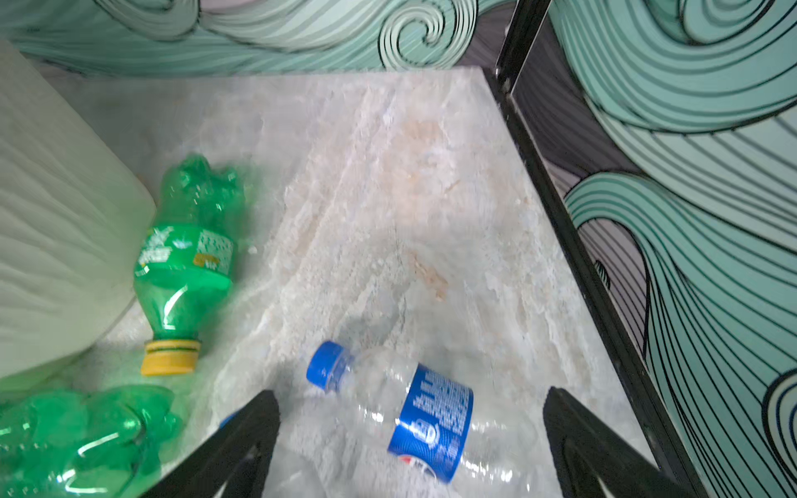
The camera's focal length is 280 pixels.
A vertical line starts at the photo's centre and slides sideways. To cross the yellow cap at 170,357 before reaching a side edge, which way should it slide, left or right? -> left
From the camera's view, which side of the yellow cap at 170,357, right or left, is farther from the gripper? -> left
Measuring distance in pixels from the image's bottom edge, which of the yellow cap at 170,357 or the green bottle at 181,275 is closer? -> the yellow cap
